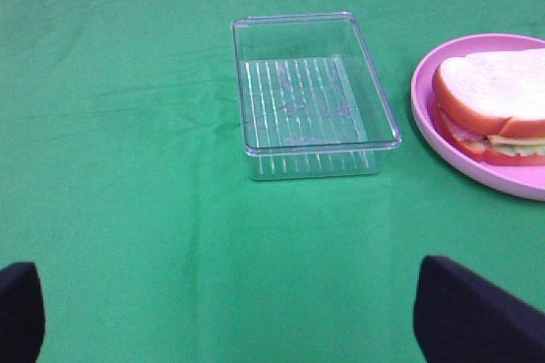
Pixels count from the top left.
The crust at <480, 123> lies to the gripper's right.
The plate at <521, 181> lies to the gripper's right.
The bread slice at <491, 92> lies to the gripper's right.
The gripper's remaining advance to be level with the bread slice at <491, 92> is 32.5 centimeters.
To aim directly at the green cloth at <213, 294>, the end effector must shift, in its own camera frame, down.
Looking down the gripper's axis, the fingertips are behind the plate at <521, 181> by 26.5 centimeters.
